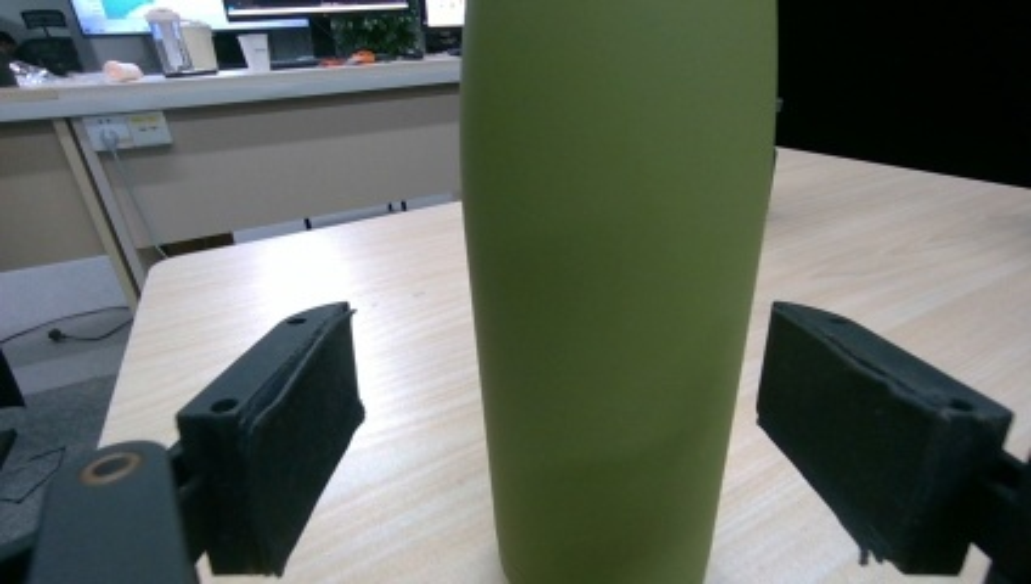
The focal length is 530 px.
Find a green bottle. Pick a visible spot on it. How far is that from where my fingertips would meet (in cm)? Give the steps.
Where the fingertips would meet: pixel (560, 327), depth ≈ 11.4 cm
Green bottle: pixel (621, 91), depth ≈ 8.9 cm
Forward = object depth - fingertip depth = 8.9 - 11.4 = -2.5 cm
Right of the fingertips ≈ 0.8 cm
Down from the fingertips ≈ -4.1 cm
Distance = sqrt(forward^2 + right^2 + down^2) = sqrt((-2.5)^2 + 0.8^2 + (-4.1)^2) = 4.9 cm
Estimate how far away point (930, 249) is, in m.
0.422
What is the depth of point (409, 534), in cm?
20.1
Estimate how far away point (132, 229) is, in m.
1.435
